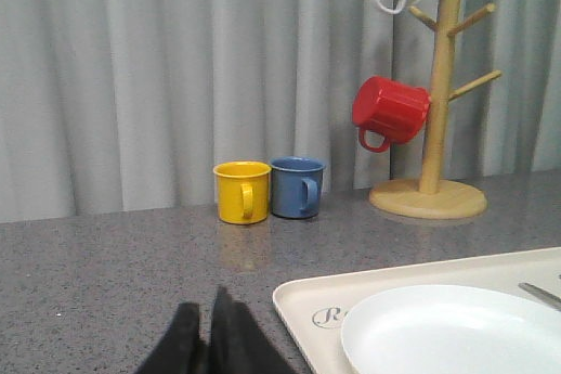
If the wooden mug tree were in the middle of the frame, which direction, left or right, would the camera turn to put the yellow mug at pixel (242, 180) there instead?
Left

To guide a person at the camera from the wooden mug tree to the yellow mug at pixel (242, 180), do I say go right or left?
Left

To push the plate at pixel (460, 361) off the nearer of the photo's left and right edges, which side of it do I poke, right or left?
Left

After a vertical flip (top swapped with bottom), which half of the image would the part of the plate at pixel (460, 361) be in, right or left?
Right

